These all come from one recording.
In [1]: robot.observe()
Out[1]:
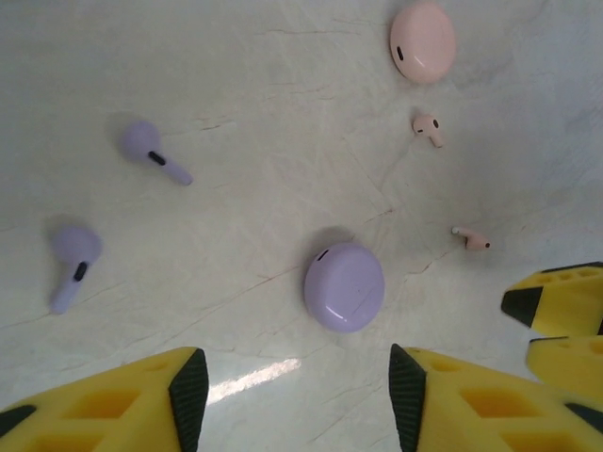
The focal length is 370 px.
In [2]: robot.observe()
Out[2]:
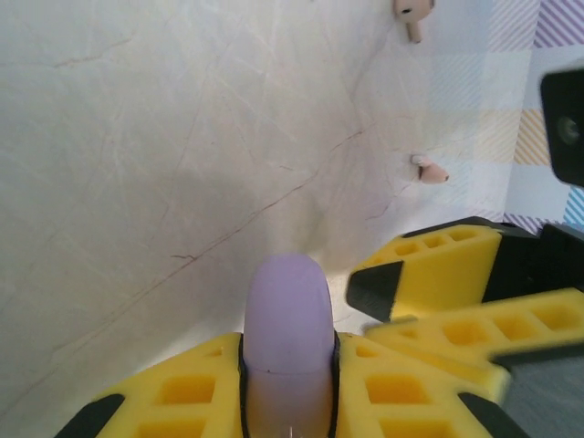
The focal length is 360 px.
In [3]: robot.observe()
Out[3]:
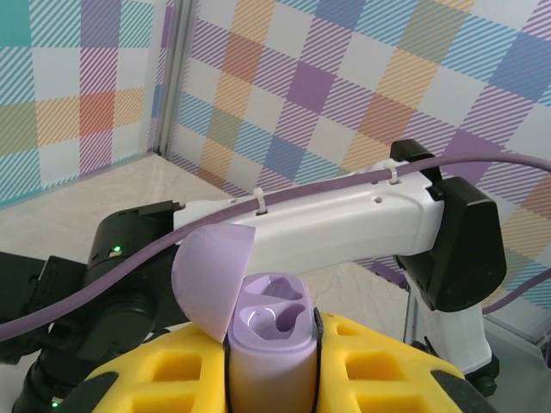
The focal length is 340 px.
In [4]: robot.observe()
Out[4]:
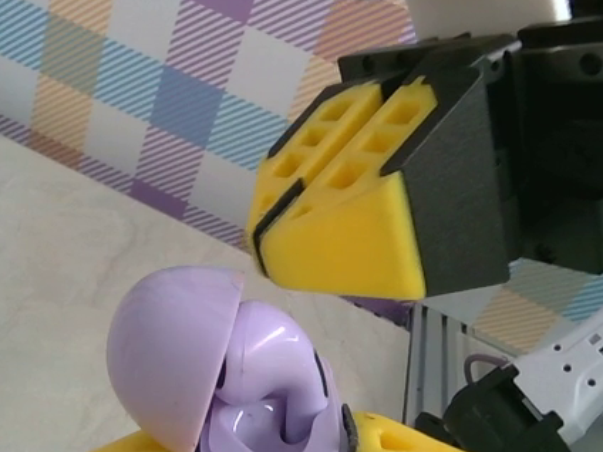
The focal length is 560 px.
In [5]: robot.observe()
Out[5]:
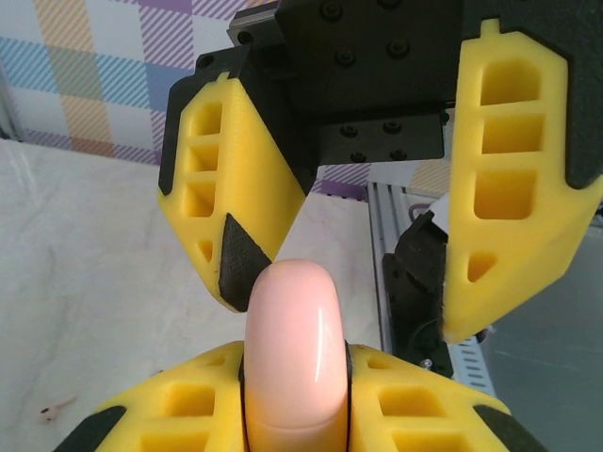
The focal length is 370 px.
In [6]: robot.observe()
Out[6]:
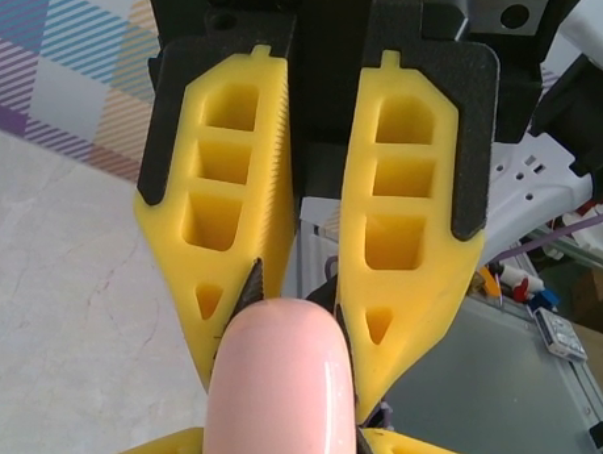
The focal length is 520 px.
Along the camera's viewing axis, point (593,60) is 311 millimeters out.
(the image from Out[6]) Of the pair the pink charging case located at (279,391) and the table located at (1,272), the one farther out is the table.
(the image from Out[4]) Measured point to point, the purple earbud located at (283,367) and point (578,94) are 120 millimeters apart.
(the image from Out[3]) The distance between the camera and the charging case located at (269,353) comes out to 66 millimeters.
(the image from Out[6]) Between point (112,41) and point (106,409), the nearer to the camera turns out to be point (106,409).
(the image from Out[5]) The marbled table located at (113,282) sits 477 millimeters from the camera.
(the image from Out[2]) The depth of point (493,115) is 368 millimeters.
